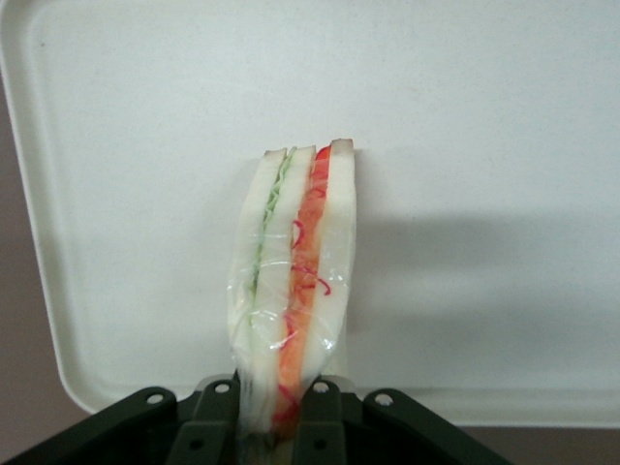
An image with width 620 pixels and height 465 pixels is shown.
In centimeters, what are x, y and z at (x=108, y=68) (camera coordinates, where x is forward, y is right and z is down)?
(21.4, -11.8, -9.7)

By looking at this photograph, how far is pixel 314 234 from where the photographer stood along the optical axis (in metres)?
0.148

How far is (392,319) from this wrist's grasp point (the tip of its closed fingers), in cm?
8.8

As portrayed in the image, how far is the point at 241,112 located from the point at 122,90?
0.071m

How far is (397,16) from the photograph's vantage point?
197 mm

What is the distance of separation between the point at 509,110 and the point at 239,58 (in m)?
0.149

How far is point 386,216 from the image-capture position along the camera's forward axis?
217 mm

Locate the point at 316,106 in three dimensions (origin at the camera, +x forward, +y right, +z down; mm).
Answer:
(208, 2, -73)

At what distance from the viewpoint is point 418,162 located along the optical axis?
0.687 ft

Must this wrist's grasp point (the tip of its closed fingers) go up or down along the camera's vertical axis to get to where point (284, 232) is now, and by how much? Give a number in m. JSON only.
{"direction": "up", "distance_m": 0.054}

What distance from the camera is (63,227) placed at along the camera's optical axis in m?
0.236

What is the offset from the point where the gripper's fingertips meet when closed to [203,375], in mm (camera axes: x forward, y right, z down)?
(83, -60, 39)

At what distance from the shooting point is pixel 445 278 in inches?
8.68

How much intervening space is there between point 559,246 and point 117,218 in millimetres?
262

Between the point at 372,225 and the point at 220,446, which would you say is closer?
the point at 220,446

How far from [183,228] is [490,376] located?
20.9 cm

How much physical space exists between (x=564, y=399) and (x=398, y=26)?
0.782 feet

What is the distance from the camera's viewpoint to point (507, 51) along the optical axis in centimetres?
19.6

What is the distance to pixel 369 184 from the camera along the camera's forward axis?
0.214m

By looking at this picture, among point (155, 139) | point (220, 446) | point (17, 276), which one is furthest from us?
point (17, 276)

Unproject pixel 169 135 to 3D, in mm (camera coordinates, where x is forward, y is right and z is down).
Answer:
(219, -84, -60)

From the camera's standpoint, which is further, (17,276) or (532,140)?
(17,276)

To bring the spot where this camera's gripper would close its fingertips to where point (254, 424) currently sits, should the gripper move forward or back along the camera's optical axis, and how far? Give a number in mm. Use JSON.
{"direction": "back", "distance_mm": 46}

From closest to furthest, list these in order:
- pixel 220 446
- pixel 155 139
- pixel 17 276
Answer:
pixel 220 446 → pixel 155 139 → pixel 17 276

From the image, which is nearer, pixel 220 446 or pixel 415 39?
pixel 220 446

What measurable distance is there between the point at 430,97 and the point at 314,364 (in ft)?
0.511

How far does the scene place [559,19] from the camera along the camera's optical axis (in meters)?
0.191
